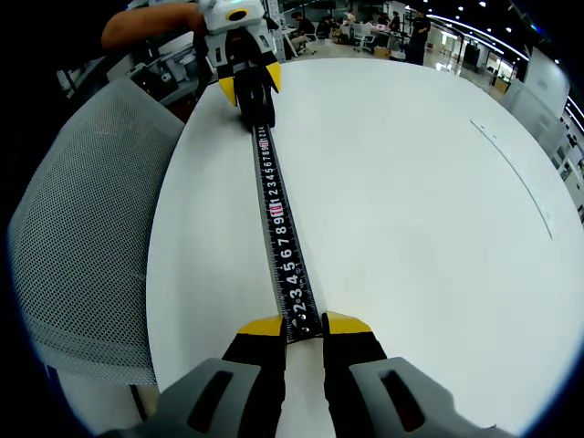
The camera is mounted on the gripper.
Looking through the camera, the spot at pixel (153, 137) is about 24.5 cm away.
The distance between the camera and the case seen at (253, 111) comes out to 21.8 cm.
Between the spot at pixel (303, 204) and the spot at pixel (310, 159), the one more in the foreground is the spot at pixel (303, 204).
In this photo, of the spot at pixel (265, 66) and the spot at pixel (388, 195), the more distant one is the spot at pixel (265, 66).
The distance between the lens and the spot at pixel (413, 290) is 12.7 cm.
The z-distance from the camera to the spot at pixel (464, 202) is 15.9 cm.
